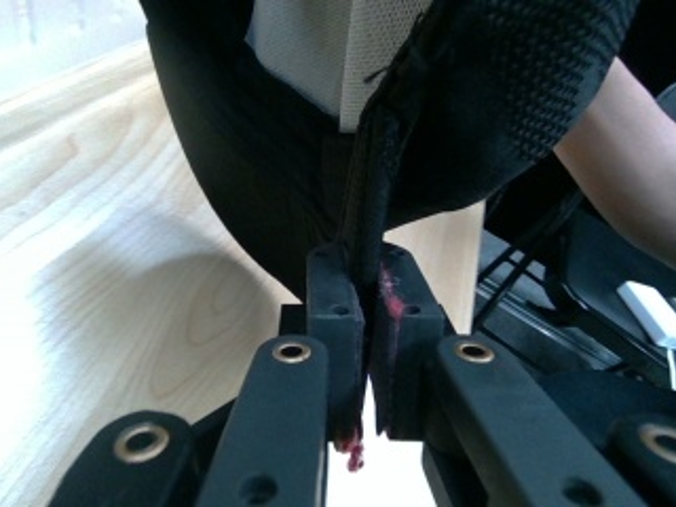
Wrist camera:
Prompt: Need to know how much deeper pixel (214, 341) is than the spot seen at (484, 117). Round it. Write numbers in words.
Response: thirteen centimetres

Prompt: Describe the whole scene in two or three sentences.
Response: A dark two-jaw gripper pinches the edge of a black fabric item with a pale mesh section, held near a light wood-grain table. Part of a person's bare arm is visible on the right. Behind it are dark furniture and a small white object.

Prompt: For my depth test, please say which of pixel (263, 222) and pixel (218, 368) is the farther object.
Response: pixel (218, 368)

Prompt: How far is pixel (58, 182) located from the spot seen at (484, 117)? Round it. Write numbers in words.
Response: twenty-three centimetres

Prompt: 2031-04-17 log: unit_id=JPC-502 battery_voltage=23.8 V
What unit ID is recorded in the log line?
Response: JPC-502

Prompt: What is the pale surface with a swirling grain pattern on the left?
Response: It is a light wood-grain tabletop.

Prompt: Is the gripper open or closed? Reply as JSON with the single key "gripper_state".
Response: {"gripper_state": "closed"}

